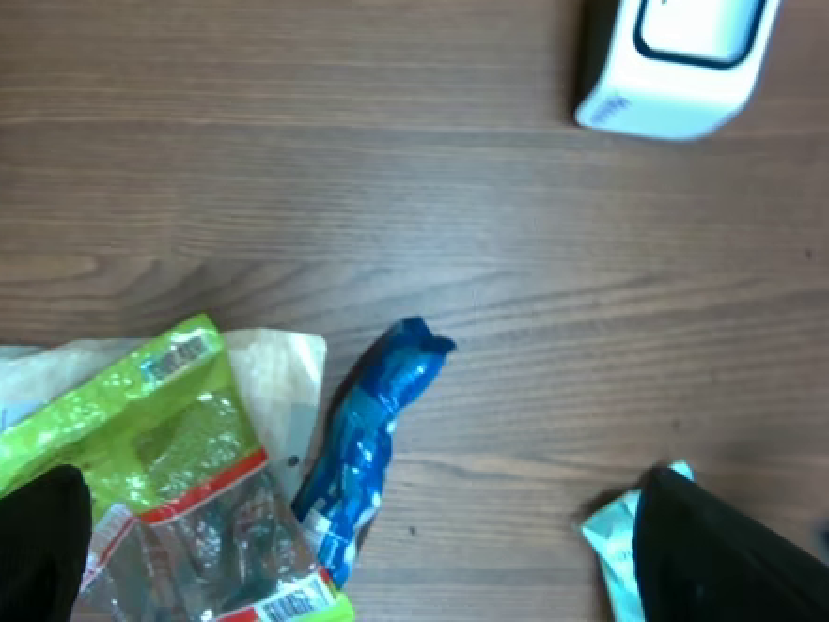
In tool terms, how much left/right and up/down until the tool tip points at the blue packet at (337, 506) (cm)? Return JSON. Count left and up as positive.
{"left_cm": 0.9, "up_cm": -19.5}

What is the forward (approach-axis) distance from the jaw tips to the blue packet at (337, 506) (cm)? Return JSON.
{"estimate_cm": 18.8}

